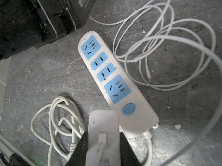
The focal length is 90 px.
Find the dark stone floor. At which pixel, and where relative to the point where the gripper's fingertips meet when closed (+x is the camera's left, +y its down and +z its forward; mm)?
[42,74], offset (194, -73, 164)

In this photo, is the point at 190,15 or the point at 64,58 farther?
the point at 64,58

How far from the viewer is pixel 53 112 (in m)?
0.212

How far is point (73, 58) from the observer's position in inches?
8.73

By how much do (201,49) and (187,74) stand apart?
0.123 ft

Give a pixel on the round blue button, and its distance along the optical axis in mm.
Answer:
(128, 108), 140 mm

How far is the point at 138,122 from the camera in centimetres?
13.5

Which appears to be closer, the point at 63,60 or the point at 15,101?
the point at 63,60

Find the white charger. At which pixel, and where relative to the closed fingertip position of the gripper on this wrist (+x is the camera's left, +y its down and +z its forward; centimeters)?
(103,122), offset (0.0, -1.6, -0.7)

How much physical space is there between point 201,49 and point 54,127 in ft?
0.993

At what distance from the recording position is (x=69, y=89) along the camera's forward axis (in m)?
0.220

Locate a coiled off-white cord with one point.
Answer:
(61, 98)

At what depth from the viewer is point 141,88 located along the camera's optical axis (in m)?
0.166

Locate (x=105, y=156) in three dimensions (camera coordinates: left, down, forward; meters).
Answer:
(0.005, 0.057, 0.077)

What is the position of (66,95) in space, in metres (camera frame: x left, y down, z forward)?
(0.110, 0.029, 0.221)

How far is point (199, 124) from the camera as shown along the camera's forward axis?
13.8 cm

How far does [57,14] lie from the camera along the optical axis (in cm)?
9.8

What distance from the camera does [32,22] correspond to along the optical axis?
10.0 cm

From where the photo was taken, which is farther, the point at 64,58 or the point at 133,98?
the point at 64,58

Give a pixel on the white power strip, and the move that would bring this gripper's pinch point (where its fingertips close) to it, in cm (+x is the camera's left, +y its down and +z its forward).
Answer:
[112,80], offset (-0.9, -5.4, 6.0)

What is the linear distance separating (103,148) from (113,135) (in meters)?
0.013

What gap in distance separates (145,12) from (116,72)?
0.119 m
